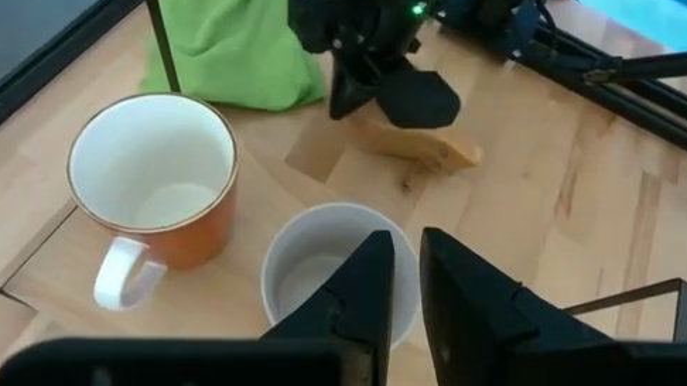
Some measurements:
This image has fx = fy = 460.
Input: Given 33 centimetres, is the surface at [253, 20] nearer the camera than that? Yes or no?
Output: no
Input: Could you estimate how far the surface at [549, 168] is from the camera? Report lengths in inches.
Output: 20.3 inches
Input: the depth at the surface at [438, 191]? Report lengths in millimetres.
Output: 478 millimetres
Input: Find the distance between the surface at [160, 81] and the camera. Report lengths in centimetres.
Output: 46.2 centimetres
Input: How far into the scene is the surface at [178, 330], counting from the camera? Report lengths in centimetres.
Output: 34.6 centimetres
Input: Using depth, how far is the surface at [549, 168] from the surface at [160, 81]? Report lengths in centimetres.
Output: 43.2 centimetres
